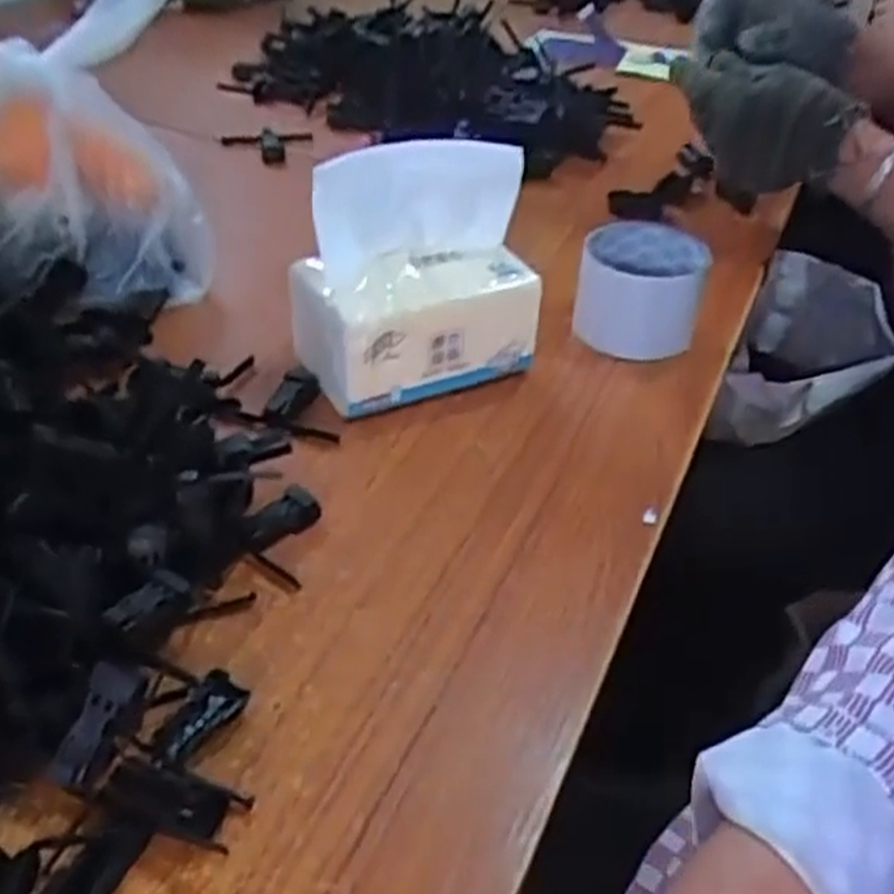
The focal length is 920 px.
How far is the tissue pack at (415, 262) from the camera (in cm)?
57.5
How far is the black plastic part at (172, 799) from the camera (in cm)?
35.9
